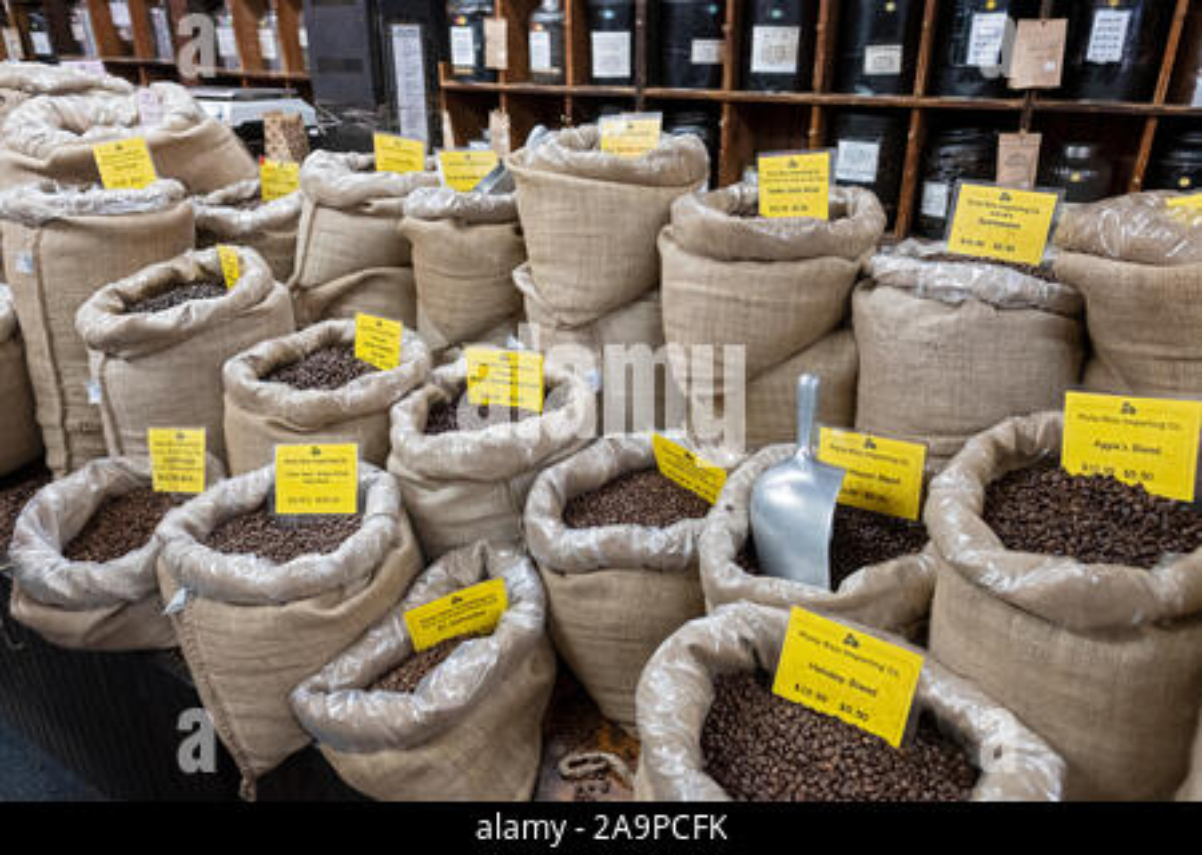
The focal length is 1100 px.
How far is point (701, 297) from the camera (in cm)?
159.4
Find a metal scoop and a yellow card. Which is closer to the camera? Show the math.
Metal scoop: pixel (797, 503), depth: about 138.9 cm
Yellow card: pixel (848, 674), depth: about 118.6 cm
Depths: 118.6 < 138.9
Closer to the camera: yellow card
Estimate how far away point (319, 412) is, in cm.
170.4
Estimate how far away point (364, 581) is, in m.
1.52
